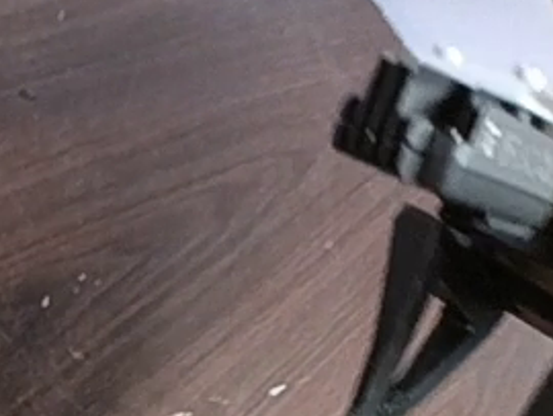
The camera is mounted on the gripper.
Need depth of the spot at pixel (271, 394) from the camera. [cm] Approximately 32.5 centimeters.
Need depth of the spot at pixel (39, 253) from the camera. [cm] Approximately 27.4 centimeters.
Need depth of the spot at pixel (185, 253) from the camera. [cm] Approximately 32.8 centimeters.
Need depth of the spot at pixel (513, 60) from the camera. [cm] Approximately 62.7 centimeters.
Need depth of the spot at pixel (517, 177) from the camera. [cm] Approximately 14.6 centimeters.
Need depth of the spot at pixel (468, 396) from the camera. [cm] Approximately 44.0 centimeters.
